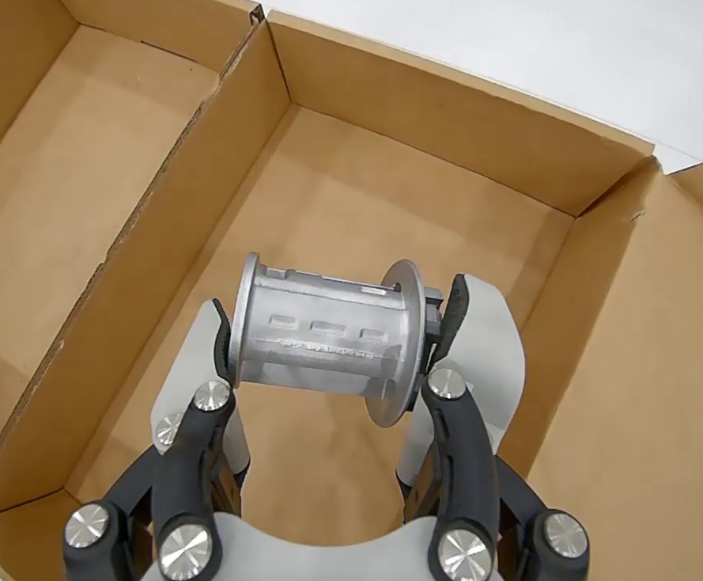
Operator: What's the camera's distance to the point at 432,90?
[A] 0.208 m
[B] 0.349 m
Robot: [A]
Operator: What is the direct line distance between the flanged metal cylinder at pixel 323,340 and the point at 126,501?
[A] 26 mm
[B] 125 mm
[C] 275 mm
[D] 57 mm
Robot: [D]
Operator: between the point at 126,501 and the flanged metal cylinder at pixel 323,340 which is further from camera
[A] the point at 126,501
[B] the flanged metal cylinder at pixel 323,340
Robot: [B]
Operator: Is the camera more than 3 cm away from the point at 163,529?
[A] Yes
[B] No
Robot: [A]
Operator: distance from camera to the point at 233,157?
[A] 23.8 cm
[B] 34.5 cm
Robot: [A]
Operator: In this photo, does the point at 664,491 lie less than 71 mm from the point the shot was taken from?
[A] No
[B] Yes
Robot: [A]
